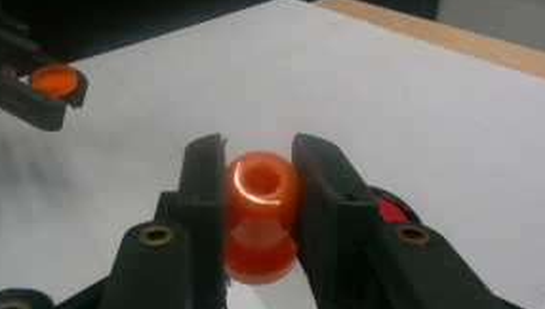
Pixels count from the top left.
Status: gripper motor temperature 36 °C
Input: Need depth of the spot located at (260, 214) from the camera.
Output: That's 8.2 centimetres.
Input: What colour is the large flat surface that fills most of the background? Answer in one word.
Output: White
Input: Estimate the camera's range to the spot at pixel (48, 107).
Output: Maybe 22.8 centimetres.
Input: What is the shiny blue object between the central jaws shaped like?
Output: It's orange, not blue, and rounded.
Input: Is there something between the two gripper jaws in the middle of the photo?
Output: Yes, there is an object between the jaws.
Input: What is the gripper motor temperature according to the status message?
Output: 36 °C
